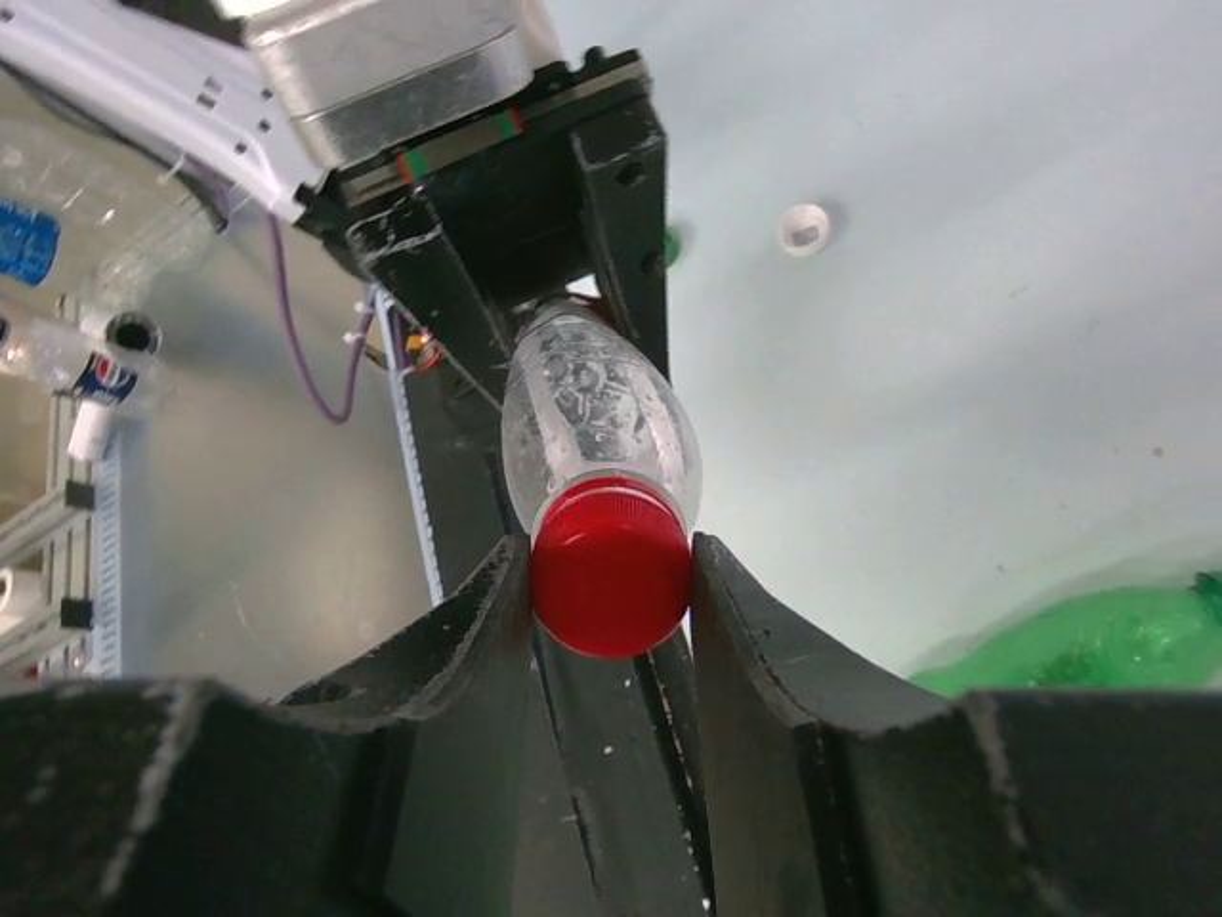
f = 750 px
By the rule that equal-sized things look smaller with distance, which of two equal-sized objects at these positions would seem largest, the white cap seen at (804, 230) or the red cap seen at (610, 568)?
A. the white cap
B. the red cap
B.
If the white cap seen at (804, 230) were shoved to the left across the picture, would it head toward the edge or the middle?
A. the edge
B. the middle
B.
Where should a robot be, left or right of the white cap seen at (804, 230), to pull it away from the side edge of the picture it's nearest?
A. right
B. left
B.
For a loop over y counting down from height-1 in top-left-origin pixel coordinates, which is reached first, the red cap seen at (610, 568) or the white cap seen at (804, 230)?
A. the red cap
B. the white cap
A.
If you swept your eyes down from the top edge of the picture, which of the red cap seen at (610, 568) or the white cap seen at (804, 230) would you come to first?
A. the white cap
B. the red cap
A.
